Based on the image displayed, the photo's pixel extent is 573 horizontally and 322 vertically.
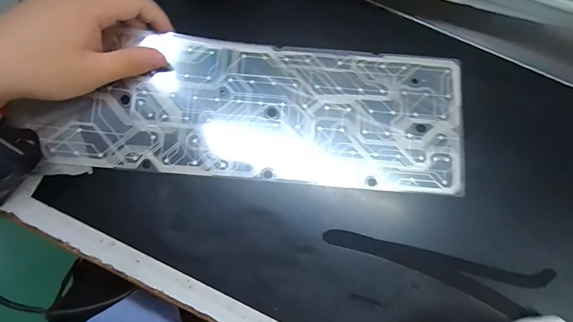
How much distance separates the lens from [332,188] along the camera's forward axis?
0.266 metres

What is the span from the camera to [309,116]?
10.98 inches

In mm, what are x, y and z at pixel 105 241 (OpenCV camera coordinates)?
(-144, 64, 254)

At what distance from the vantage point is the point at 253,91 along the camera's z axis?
0.932ft

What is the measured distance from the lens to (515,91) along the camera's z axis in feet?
1.171

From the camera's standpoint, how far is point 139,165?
0.266m

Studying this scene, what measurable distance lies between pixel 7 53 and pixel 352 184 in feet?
0.870

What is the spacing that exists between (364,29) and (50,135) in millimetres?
320

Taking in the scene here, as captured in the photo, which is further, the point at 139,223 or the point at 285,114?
the point at 285,114

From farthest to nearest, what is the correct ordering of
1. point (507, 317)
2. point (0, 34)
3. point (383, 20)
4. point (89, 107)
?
1. point (383, 20)
2. point (89, 107)
3. point (507, 317)
4. point (0, 34)

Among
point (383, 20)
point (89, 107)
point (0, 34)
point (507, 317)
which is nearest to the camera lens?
point (0, 34)

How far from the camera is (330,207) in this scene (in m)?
0.264

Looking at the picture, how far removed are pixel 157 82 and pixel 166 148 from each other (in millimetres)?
59

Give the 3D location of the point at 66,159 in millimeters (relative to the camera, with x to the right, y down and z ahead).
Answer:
(-181, -1, 263)

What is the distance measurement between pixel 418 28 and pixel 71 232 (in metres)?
0.386

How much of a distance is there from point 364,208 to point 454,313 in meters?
0.103

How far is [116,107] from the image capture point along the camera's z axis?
0.272 m

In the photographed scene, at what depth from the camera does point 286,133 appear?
0.901 feet

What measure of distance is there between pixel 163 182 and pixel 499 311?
280 millimetres

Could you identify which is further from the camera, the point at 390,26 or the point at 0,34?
the point at 390,26

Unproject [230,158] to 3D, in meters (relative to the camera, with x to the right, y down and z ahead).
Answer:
(-0.047, -0.002, 0.269)

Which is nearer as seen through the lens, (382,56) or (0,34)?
(0,34)

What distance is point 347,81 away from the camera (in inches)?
11.30
